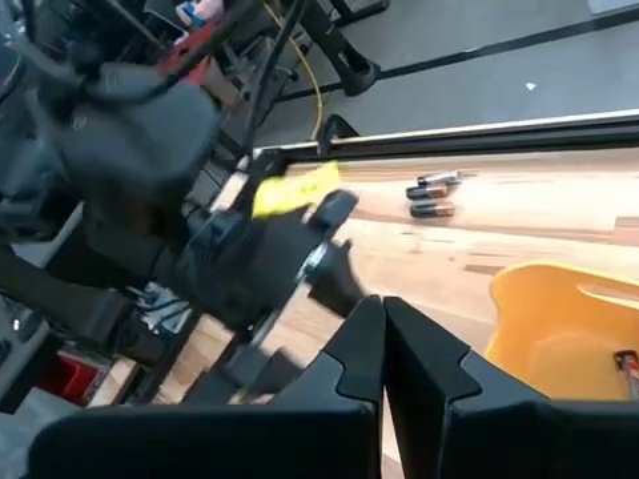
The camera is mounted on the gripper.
The point at 634,153 appears at a camera distance of 0.35 m.
The real-world distance between the point at 438,286 and the point at 405,296 is approximately 0.04 m.
The point at 233,230 appears at a camera distance of 0.26 m.
Measured from the camera, the point at 71,323 is 0.55 m away.
